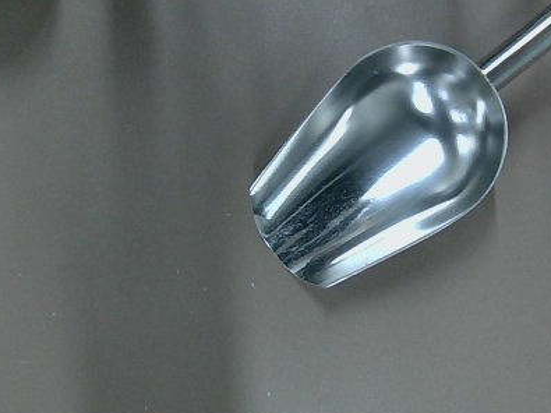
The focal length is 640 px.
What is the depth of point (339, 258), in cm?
34.8
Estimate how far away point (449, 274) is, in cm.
36.8
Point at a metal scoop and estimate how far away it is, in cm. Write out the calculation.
Location: (387, 165)
Endpoints: (388, 44), (505, 152)
Size in the image = √((505 - 388)² + (152 - 44)²) = 159 px
Real size ≈ 8.1 cm
Distance from the camera = focal length × real size / size in the image = 640 × 8.1 / 159 = 32.6 cm
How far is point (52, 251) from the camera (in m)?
0.37
